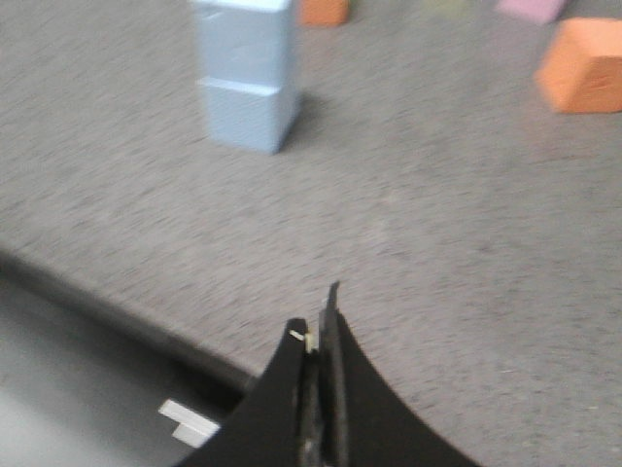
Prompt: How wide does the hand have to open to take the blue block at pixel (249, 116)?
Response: Looks like 0.075 m.

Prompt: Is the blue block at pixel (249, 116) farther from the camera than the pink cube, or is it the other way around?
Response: I'd go with the pink cube.

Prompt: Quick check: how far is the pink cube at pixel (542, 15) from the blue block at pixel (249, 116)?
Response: Straight line: 0.387 m.

